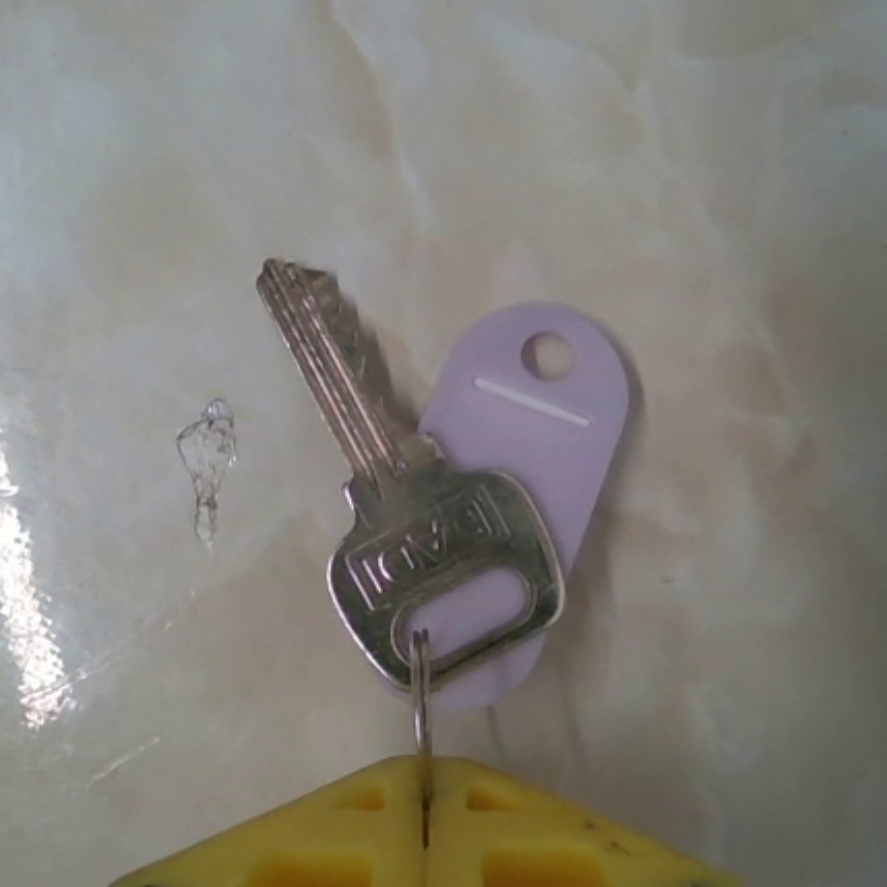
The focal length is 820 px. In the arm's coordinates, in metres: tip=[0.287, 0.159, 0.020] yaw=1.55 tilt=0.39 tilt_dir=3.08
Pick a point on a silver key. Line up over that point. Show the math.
Silver key: pixel (393, 486)
Spot straight below the gripper: (427, 765)
Offset right in the image ≈ -0.005 m
Offset up in the image ≈ 0.036 m
Image right, in the arm's axes = (cos(yaw), sin(yaw)) = (cos(1.55), sin(1.55)) = (0.021, 1.000)
Image up, in the arm's axes = (-sin(yaw), cos(yaw)) = (-1.000, 0.021)
Move = offset right × image right + offset up × image up = -0.005 × (0.021, 1.000) + 0.036 × (-1.000, 0.021) = (-0.036, -0.004) m
Target = tip + move = (0.287, 0.159) + (-0.036, -0.004) = (0.251, 0.155) m
Length of the move = √((-0.036)² + (-0.004)²) = 0.036 m
Already lined up (within 0.02 m)? 0.036 ≥ 0.02, so no
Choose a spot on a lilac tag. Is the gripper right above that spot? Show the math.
Lilac tag: pixel (524, 422)
Spot straight below the gripper: (427, 765)
Offset right in the image ≈ 0.011 m
Offset up in the image ≈ 0.043 m
Image right, in the arm's axes = (cos(yaw), sin(yaw)) = (cos(1.55), sin(1.55)) = (0.021, 1.000)
Image up, in the arm's axes = (-sin(yaw), cos(yaw)) = (-1.000, 0.021)
Move = offset right × image right + offset up × image up = 0.011 × (0.021, 1.000) + 0.043 × (-1.000, 0.021) = (-0.043, 0.012) m
Target = tip + move = (0.287, 0.159) + (-0.043, 0.012) = (0.244, 0.171) m
Length of the move = √((-0.043)² + 0.012²) = 0.045 m
Lined up (within 0.02 m)? 0.045 ≥ 0.02, so no
